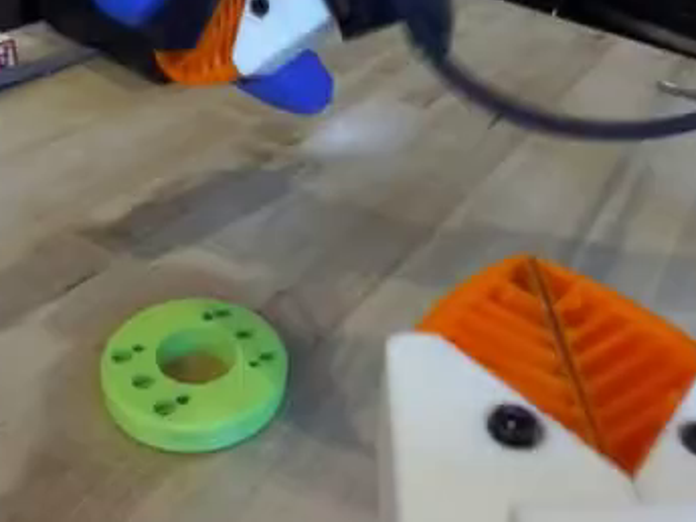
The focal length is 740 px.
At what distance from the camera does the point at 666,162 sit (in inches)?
25.25

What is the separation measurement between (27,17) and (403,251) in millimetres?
2693

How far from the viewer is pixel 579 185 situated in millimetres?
587

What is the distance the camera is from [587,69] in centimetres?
79.4

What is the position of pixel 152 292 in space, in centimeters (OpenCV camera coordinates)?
(-11.1, 1.8, 42.0)

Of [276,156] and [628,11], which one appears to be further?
[628,11]

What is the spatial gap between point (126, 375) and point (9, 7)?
2857 millimetres

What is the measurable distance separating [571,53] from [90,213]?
0.589 meters

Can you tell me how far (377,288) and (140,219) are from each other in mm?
159

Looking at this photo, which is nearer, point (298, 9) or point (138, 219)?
point (298, 9)

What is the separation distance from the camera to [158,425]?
12.83 inches

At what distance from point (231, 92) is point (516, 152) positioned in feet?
0.822

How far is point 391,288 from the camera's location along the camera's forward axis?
0.452 meters

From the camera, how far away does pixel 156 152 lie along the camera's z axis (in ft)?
1.777

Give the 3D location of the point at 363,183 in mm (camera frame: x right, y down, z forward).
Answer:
(11, -58, 546)

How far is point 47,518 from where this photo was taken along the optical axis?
0.998 feet

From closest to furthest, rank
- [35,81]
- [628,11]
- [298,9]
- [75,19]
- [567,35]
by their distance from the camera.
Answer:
[298,9], [35,81], [75,19], [567,35], [628,11]

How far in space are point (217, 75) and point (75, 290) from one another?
14.9 cm

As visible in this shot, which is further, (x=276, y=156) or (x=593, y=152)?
(x=593, y=152)

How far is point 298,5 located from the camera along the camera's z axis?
32.8cm

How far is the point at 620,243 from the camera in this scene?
52.6cm

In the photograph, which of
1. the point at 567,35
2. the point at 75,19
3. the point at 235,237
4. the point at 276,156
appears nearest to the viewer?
the point at 235,237

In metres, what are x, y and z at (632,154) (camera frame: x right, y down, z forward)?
(0.250, -0.094, 0.644)
